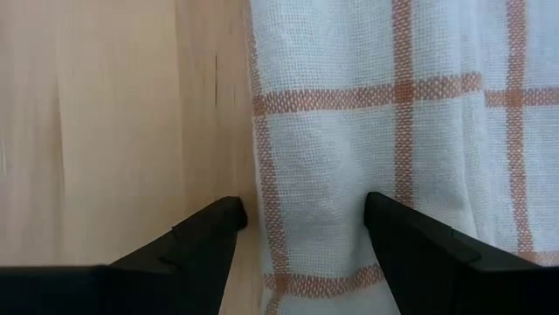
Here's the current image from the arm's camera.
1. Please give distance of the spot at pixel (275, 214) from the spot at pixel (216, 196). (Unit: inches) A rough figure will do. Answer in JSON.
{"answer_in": 1}
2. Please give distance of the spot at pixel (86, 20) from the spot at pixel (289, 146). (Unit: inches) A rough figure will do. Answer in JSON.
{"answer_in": 3}
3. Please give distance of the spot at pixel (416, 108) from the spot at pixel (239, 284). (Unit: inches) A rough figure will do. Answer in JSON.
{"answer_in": 4}
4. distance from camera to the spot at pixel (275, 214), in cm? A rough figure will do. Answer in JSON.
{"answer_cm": 10}
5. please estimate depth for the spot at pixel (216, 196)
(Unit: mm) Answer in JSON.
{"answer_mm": 102}
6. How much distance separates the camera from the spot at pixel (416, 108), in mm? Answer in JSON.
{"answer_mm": 98}
